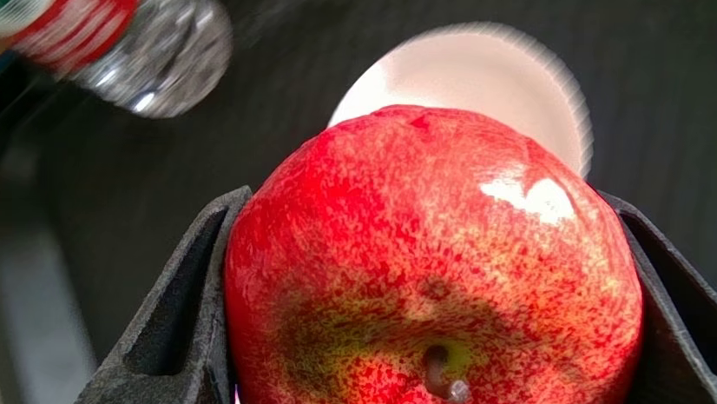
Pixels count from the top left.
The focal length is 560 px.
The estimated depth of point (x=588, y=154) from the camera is 0.211 m.
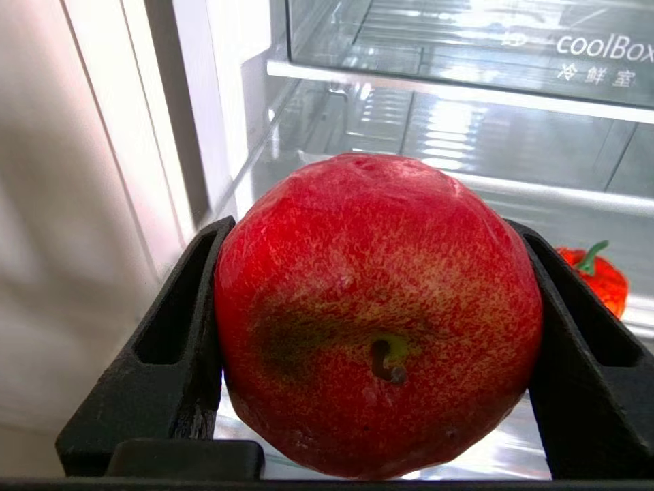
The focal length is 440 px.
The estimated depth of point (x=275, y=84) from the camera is 0.387 m.
